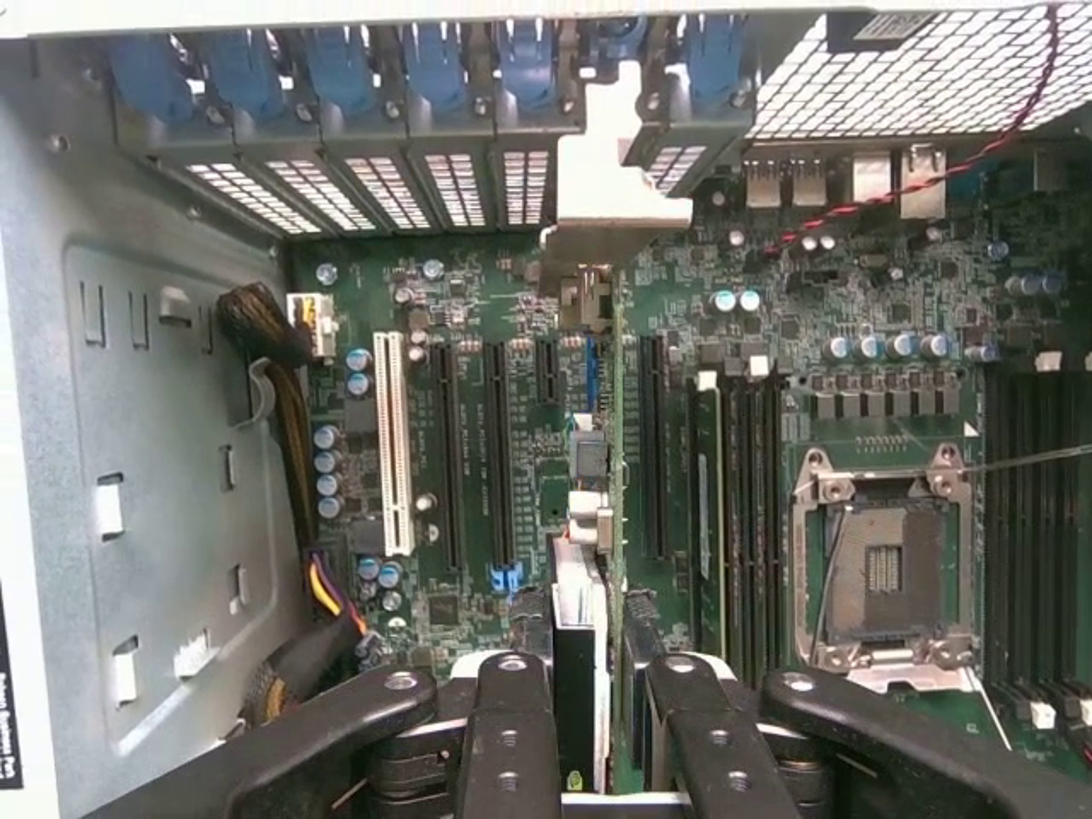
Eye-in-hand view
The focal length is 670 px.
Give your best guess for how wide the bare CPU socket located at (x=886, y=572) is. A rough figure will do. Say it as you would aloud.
seventy-seven millimetres
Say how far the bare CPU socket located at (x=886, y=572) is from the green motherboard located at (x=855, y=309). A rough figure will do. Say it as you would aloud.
one hundred nine millimetres
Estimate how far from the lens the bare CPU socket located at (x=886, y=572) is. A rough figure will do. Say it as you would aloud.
two hundred seventy-six millimetres
